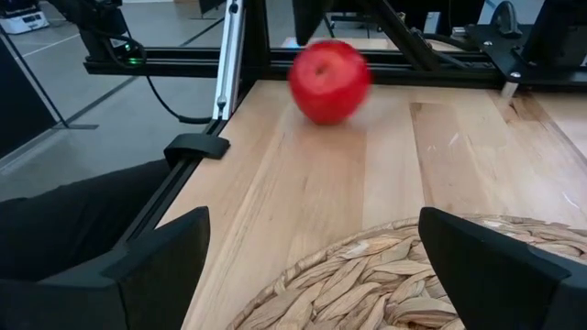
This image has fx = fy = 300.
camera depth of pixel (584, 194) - 219 millimetres
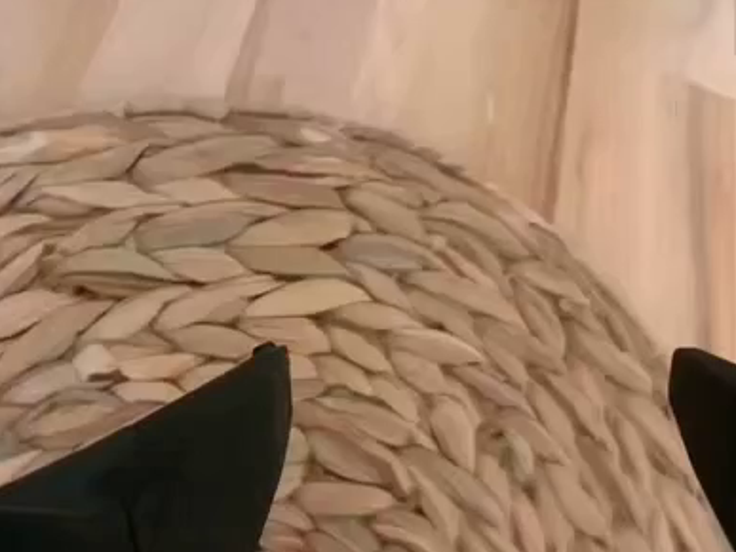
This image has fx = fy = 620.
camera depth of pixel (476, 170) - 241 millimetres
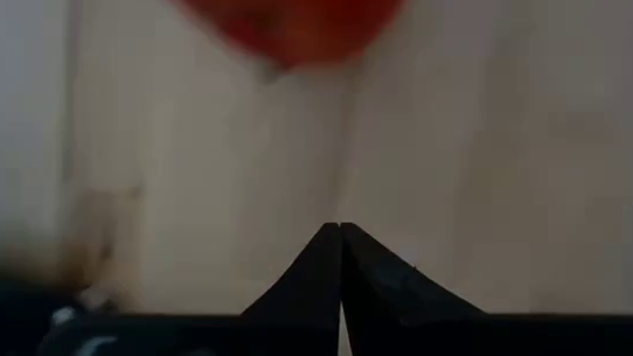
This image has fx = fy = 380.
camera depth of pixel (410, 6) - 157 millimetres
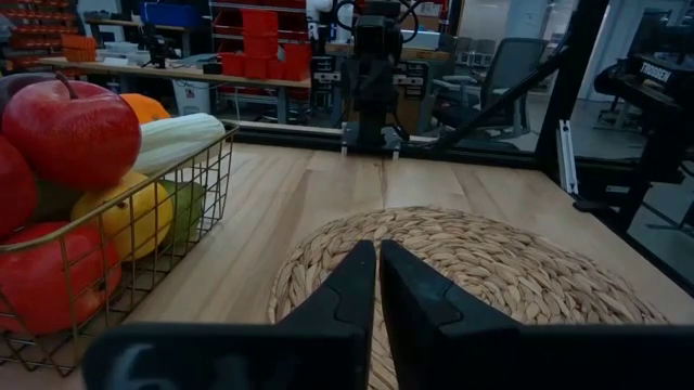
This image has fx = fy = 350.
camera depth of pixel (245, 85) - 2203 millimetres
